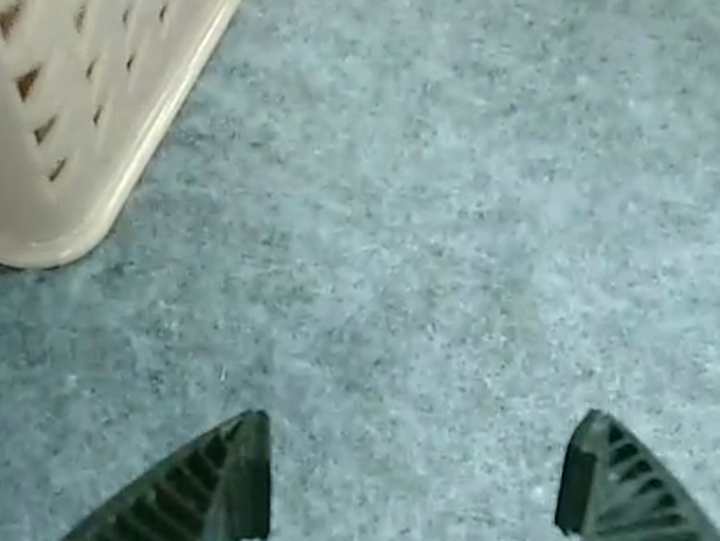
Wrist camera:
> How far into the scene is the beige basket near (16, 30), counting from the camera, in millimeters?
132 millimeters
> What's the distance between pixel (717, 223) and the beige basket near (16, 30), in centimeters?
18.5 centimeters
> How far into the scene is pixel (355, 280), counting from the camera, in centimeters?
20.1 centimeters
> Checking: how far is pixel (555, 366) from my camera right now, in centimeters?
19.9 centimeters
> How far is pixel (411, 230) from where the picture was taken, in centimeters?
20.9 centimeters
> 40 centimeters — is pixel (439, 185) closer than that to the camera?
Yes
